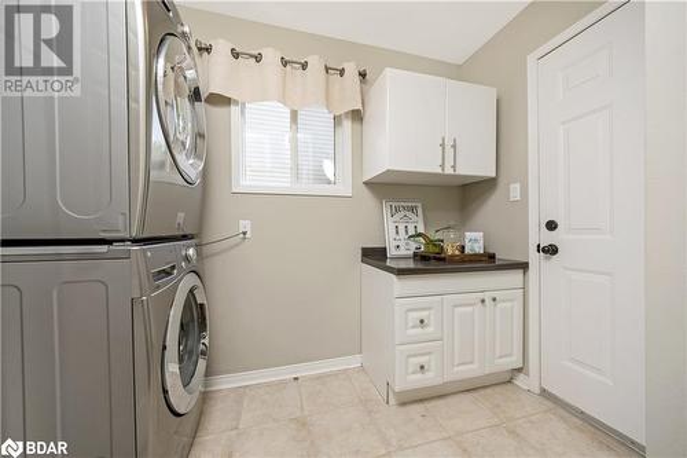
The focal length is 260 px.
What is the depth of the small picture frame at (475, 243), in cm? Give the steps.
Edge pixels: (474, 231), (474, 254)
Actual span: about 15.7 cm
Apparent span = 254 - 231 = 23 px
Distance = focal length * actual span / apparent span = 260 * 15.7 / 23 = 177.5 cm
